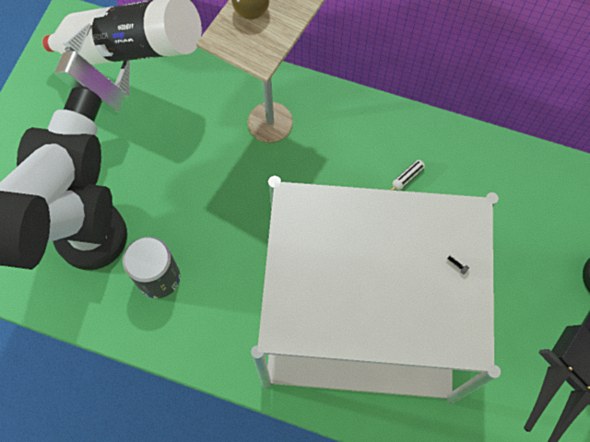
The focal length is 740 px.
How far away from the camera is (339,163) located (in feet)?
4.31

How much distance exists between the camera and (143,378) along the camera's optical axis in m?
1.91

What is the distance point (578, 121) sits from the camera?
1.54 meters

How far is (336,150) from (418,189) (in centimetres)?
16.1

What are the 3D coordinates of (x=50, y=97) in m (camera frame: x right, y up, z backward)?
(-0.452, 0.229, -1.362)

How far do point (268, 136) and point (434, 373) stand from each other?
50.0 centimetres

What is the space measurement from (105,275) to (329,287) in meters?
0.47

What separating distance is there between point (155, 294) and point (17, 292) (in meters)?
0.24

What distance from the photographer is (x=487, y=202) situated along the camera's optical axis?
985 mm

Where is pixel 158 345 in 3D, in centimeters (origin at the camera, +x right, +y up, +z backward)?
(-22.3, -20.3, -120.0)

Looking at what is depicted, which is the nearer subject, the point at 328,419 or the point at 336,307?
the point at 336,307

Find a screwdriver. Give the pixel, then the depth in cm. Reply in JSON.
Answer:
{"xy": [407, 175], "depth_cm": 128.2}

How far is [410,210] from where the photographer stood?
982 millimetres

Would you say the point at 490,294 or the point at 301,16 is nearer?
the point at 490,294

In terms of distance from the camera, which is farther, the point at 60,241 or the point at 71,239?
the point at 60,241

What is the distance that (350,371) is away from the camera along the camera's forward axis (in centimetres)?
117.2

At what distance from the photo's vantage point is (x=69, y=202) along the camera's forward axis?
1063mm

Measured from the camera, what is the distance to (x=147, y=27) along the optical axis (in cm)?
112.5
